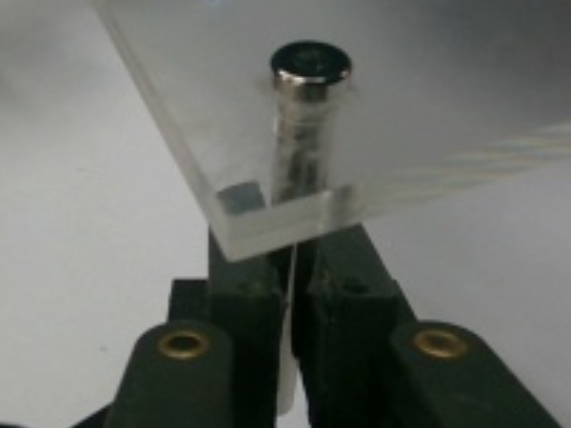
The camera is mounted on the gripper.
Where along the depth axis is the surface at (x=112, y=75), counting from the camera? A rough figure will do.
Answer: approximately 25 centimeters
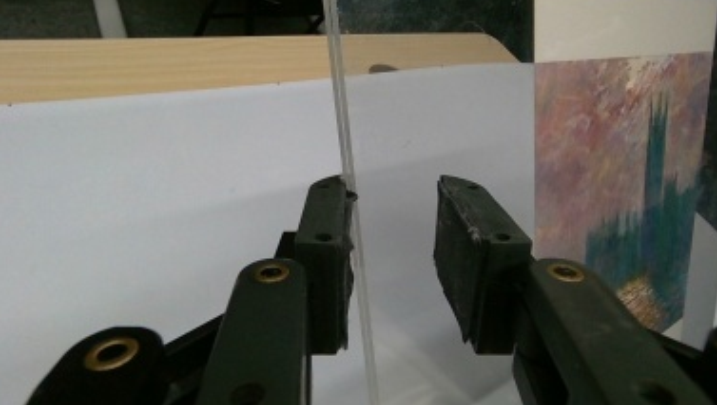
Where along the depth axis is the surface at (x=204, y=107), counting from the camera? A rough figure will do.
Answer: approximately 34 centimeters
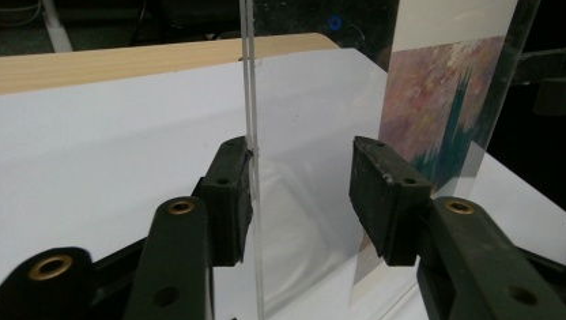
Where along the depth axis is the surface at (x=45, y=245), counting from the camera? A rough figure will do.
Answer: approximately 23 centimeters
